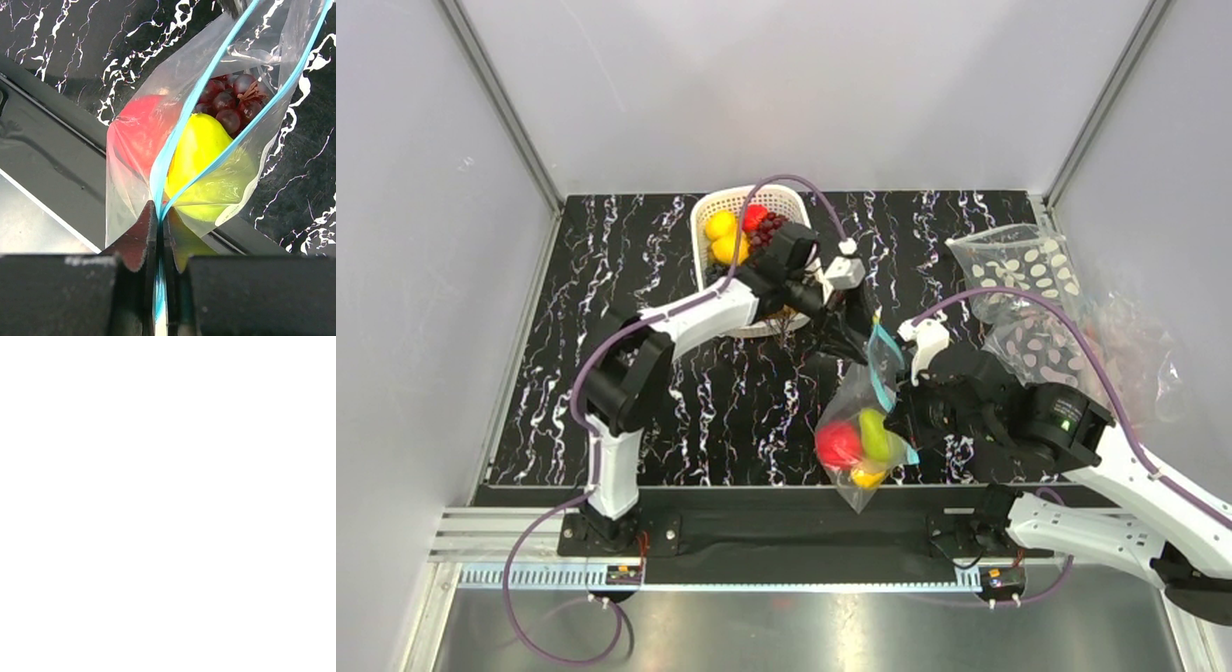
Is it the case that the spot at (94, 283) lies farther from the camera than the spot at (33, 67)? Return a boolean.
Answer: False
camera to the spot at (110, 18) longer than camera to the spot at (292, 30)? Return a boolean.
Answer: True
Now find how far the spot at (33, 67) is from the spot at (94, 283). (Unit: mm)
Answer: 457
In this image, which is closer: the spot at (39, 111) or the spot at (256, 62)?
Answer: spot at (256, 62)
